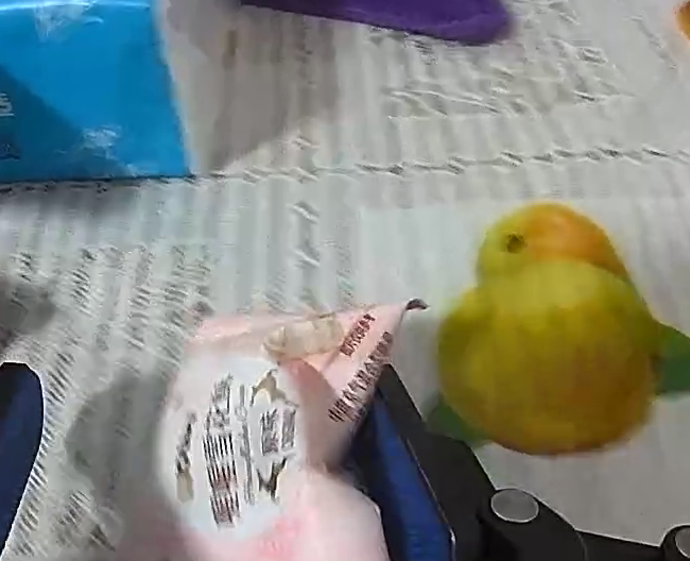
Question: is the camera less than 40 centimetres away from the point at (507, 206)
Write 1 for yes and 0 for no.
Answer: 1

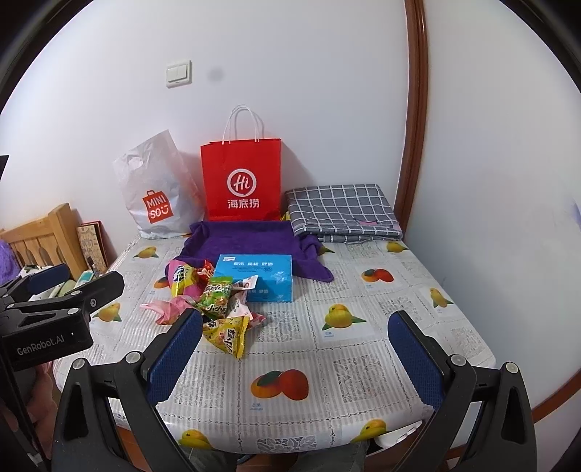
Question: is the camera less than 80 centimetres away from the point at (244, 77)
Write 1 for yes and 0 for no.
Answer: 1

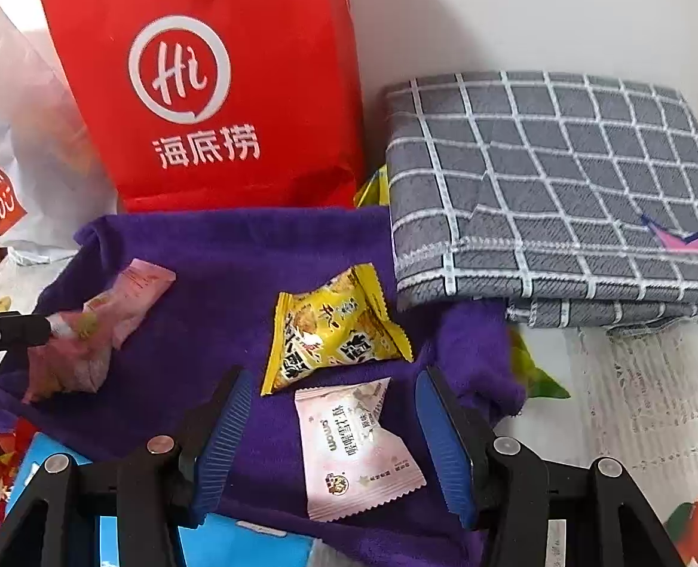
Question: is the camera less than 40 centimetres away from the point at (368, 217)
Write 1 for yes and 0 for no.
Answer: 1

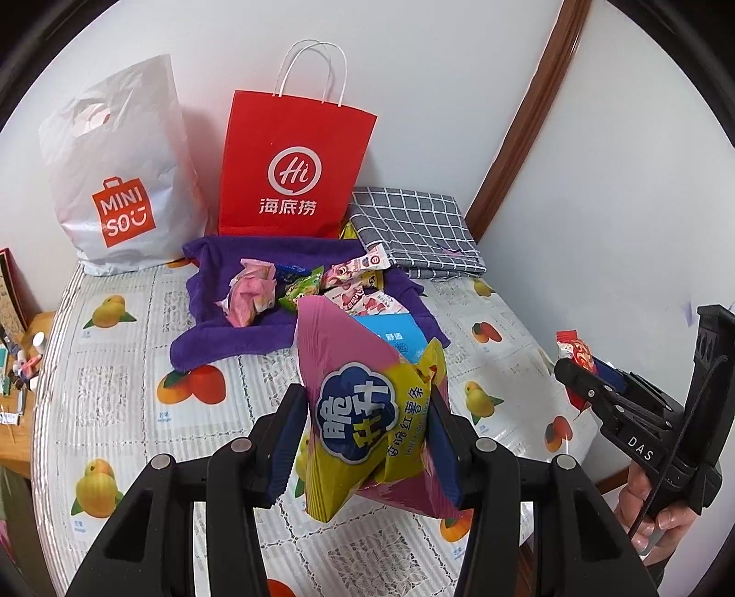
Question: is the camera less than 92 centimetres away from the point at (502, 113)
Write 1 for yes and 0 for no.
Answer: 1

